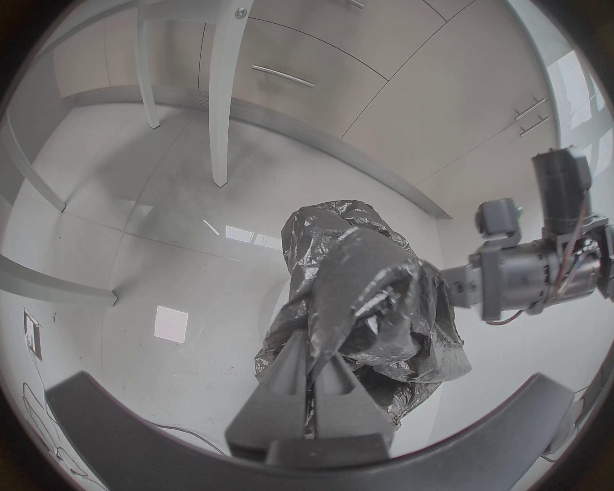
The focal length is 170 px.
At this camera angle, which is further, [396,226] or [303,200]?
[396,226]

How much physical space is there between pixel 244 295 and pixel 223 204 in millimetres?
220

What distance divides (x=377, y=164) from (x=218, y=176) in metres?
0.561

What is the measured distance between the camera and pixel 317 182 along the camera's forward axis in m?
0.512

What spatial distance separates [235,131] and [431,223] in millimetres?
1037

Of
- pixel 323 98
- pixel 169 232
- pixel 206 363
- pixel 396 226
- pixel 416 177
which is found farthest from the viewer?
pixel 396 226

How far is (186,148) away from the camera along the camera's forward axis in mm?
358

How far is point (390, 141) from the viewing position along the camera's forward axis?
43.2 centimetres

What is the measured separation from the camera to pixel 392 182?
66.5cm

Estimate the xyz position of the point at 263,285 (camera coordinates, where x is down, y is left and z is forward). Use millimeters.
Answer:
(89, 98, 355)

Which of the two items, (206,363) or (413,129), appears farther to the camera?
(413,129)

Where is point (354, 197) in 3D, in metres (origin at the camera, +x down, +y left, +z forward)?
(-0.172, -0.168, 0.567)

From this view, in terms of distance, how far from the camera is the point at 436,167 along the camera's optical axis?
476 mm

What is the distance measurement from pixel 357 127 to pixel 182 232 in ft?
1.761

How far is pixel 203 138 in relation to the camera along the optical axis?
1.267ft

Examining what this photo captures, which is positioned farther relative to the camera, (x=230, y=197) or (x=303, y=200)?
(x=303, y=200)

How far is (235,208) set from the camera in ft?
1.242

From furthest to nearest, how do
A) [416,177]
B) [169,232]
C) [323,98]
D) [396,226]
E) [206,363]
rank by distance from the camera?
[396,226], [416,177], [323,98], [169,232], [206,363]

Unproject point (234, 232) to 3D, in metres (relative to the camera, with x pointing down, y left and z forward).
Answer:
(-0.029, 0.166, 0.361)

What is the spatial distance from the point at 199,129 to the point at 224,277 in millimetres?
459

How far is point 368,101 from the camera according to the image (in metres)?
0.330

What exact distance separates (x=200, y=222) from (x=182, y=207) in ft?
0.199

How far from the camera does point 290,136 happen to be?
52.6cm
